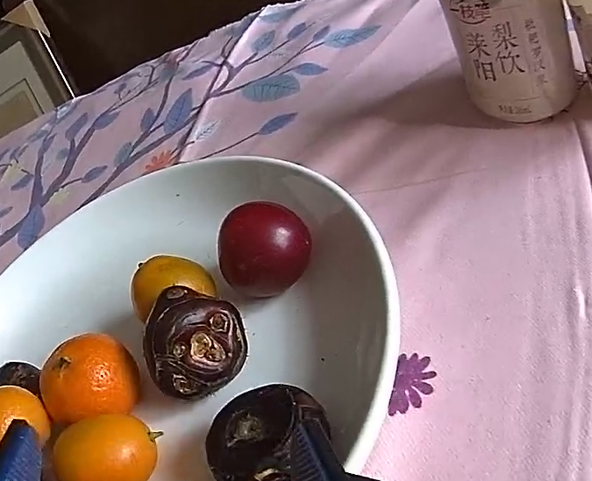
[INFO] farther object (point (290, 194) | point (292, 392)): point (290, 194)
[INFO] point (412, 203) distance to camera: 25.5 cm
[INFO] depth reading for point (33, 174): 47.2 cm
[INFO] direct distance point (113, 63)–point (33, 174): 73.1 cm
